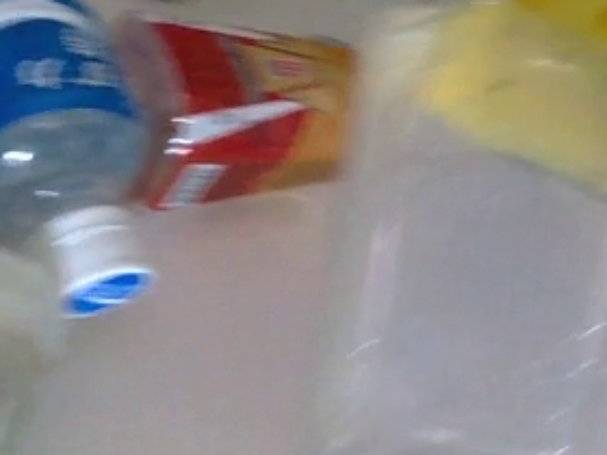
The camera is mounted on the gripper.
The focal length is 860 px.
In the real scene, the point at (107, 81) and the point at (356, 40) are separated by 21.8 cm, point to point.
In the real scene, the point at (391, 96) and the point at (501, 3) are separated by 2.2 cm, point to point.
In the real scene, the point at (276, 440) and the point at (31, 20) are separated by 15.3 cm, point to point.
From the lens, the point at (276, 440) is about 28.9 cm away.
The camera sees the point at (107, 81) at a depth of 25.3 cm.
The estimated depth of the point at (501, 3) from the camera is 12.9 cm.
